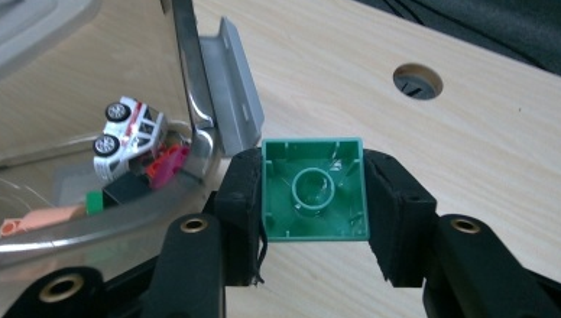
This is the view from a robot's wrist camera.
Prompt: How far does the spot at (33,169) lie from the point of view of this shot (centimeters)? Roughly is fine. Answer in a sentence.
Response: The camera is separated from the spot at (33,169) by 26 cm.

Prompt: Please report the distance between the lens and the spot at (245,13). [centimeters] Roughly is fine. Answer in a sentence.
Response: Looking through the camera, the spot at (245,13) is about 36 cm away.

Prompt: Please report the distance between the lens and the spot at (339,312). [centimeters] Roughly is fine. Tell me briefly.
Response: The spot at (339,312) sits 21 cm from the camera.

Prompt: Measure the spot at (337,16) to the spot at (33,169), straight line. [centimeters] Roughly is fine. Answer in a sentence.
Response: In the real scene, the spot at (337,16) and the spot at (33,169) are separated by 34 cm, point to point.

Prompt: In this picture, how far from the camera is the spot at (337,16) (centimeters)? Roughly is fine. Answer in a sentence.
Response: The z-distance from the camera to the spot at (337,16) is 36 cm.

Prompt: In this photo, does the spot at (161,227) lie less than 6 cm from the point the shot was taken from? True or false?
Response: False

